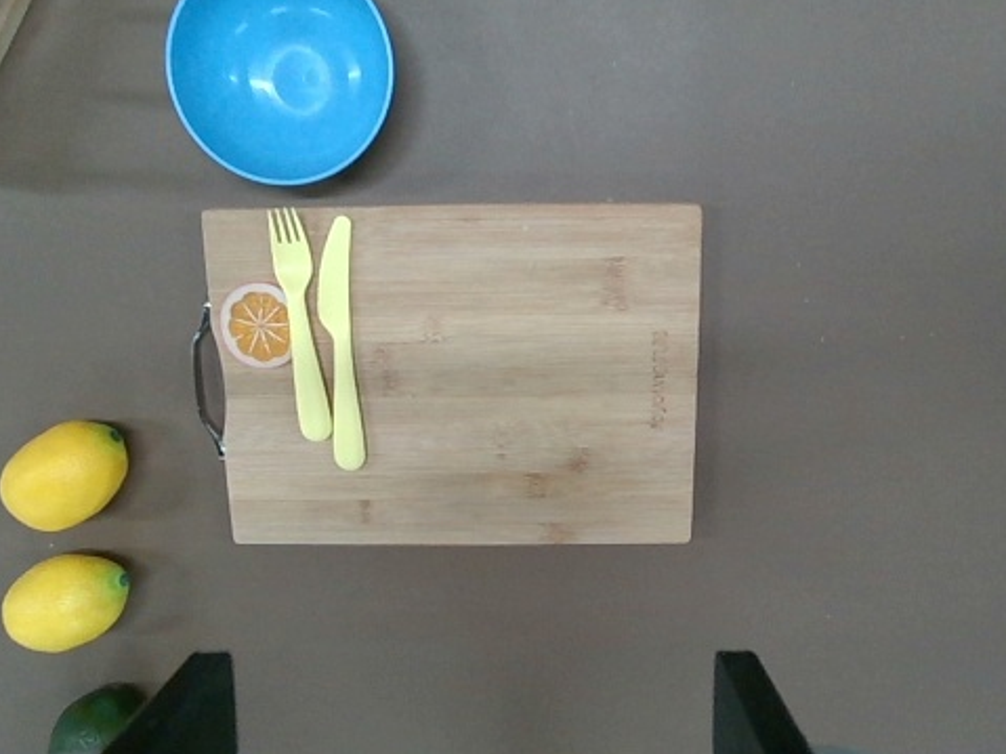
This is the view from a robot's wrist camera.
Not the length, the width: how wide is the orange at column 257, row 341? About 4.6 centimetres.
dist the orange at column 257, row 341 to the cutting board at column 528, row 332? About 18.3 centimetres.
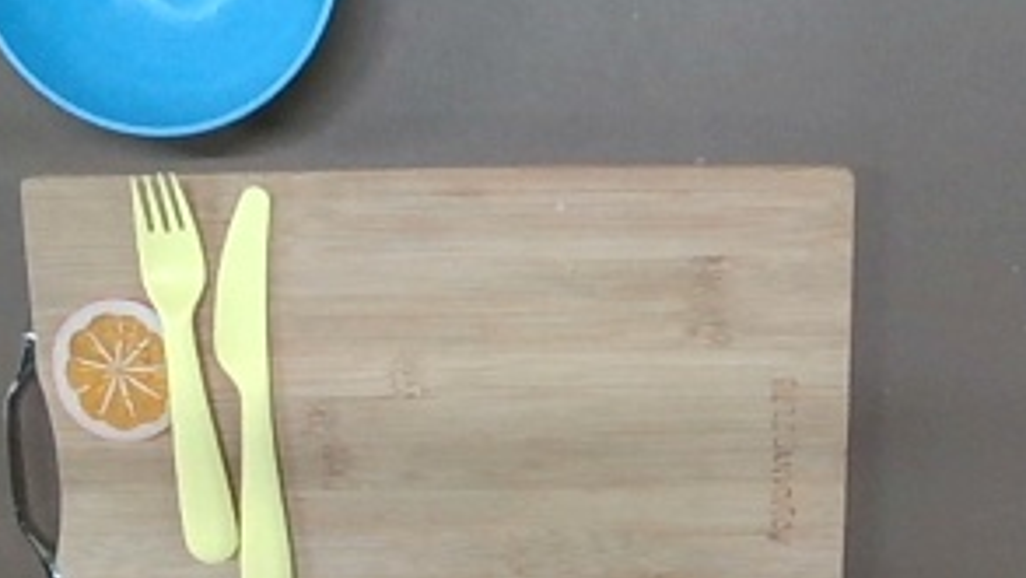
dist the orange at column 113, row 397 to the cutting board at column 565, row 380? About 18.3 centimetres.
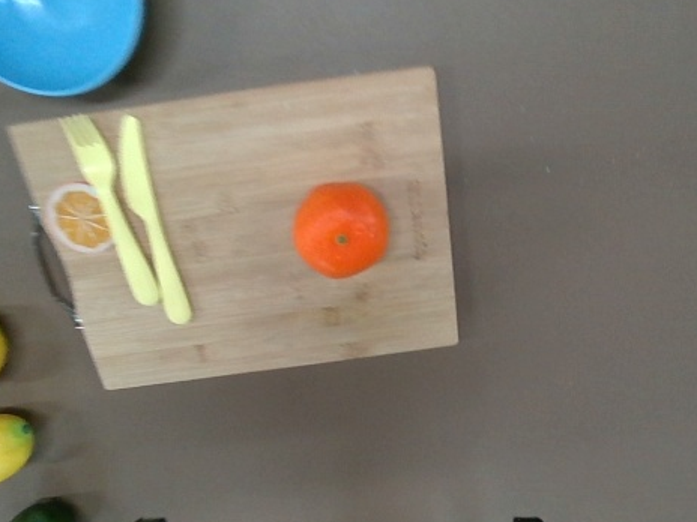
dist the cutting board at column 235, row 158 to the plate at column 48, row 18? About 15.7 centimetres.
